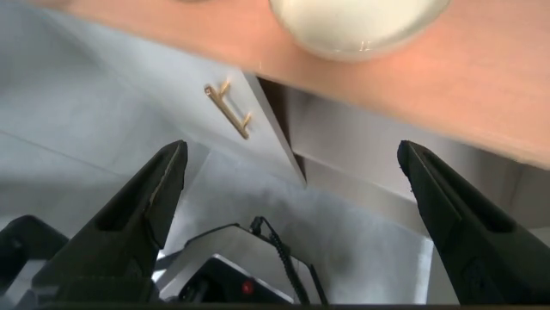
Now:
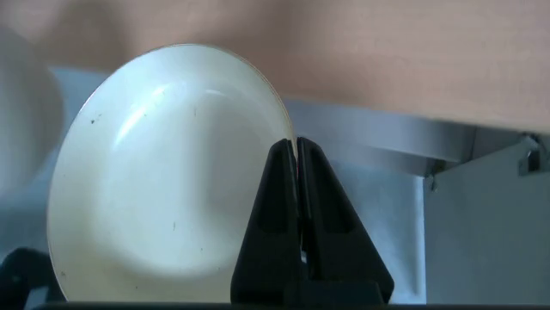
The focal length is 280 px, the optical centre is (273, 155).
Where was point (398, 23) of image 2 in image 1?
[495, 46]
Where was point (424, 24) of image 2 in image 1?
[524, 52]
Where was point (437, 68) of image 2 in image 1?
[537, 97]
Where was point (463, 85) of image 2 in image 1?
out of view
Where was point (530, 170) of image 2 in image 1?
out of view
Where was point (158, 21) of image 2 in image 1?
out of view
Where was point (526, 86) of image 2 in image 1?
out of view
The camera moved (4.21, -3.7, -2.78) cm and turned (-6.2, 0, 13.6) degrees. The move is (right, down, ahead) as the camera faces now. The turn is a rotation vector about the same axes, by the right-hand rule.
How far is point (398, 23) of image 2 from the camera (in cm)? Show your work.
In image 1: (495, 46)
Lens distortion: small
Corrected for the turn = (495, 46) rotated by (6.2, 0, -13.6) degrees = (471, -44)
Disparity in x = 471 − 398 = 73 px
Pixels from centre = 471 − 273 = 198 px
Depth = (focal length × move right − pixels from centre × move ahead) / disparity = (280 × 4.21 − 198 × (-2.78)) / 73 = (1178.8 − (-550.44)) / 73 = 1729.24 / 73 = 23.7 cm
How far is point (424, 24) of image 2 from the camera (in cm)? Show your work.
In image 1: (524, 52)
Lens distortion: small
Corrected for the turn = (524, 52) rotated by (6.2, 0, -13.6) degrees = (502, -45)
Disparity in x = 502 − 424 = 78 px
Pixels from centre = 502 − 273 = 229 px
Depth = (focal length × move right − pixels from centre × move ahead) / disparity = (280 × 4.21 − 229 × (-2.78)) / 78 = (1178.8 − (-636.62)) / 78 = 1815.42 / 78 = 23.3 cm
